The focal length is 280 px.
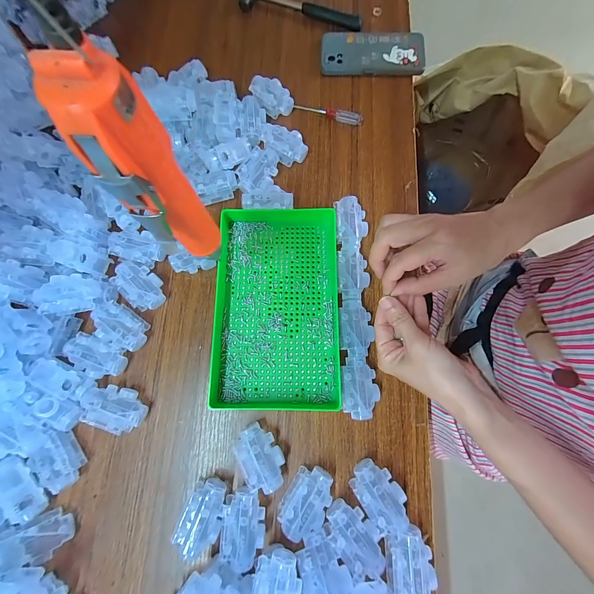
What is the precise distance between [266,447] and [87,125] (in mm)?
316

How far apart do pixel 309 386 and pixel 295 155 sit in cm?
31.8

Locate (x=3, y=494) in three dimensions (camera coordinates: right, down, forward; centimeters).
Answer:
(-30.4, 20.5, 28.6)

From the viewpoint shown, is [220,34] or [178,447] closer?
[178,447]

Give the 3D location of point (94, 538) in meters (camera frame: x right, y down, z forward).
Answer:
(-0.226, 0.270, 0.309)

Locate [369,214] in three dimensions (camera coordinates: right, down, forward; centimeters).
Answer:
(10.3, -11.7, 39.0)

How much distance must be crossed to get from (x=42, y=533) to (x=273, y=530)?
0.25 m

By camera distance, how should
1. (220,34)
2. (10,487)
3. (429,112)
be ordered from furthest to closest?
(429,112)
(220,34)
(10,487)

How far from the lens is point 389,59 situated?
0.43 meters

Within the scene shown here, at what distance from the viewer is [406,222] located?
26.5cm

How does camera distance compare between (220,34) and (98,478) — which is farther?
(220,34)

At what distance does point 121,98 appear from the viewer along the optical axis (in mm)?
116

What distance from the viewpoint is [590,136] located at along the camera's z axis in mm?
418

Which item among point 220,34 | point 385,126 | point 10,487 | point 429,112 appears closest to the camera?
point 10,487

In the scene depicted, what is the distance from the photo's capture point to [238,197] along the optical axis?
402mm

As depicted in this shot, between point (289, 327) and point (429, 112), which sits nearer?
point (289, 327)

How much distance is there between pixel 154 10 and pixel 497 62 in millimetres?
646

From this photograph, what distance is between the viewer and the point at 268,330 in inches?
13.68

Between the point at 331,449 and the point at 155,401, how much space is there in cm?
22.3

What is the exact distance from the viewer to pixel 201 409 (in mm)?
340

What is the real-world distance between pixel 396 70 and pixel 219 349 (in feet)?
1.63

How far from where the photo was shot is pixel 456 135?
34.20 inches

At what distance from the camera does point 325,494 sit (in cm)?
30.0
